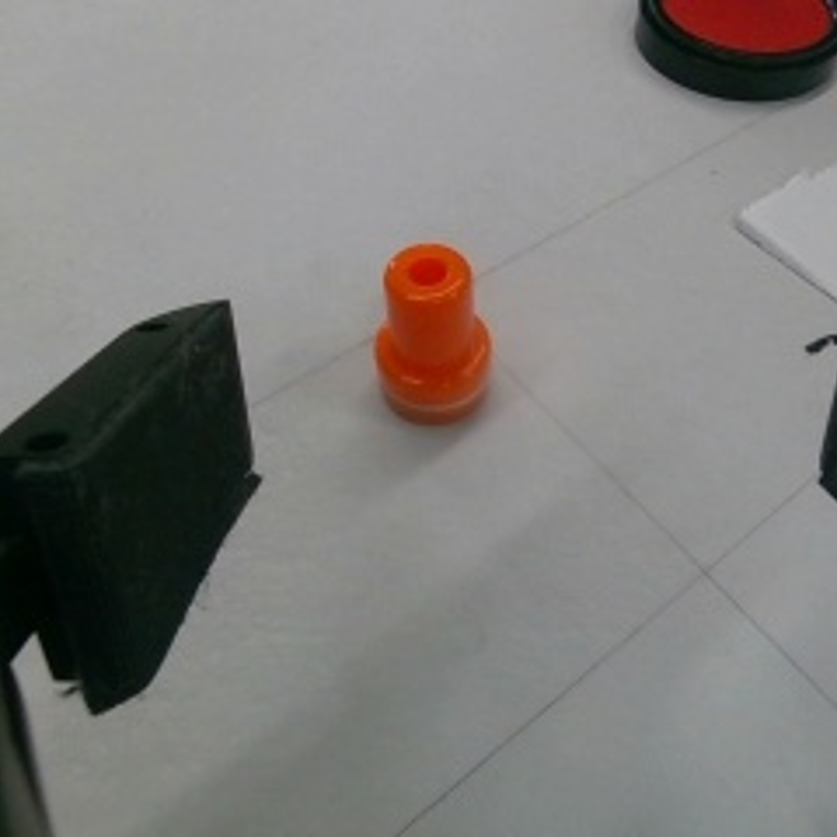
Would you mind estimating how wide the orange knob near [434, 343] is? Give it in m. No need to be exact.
0.02 meters
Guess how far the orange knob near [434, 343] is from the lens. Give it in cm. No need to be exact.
15 centimeters
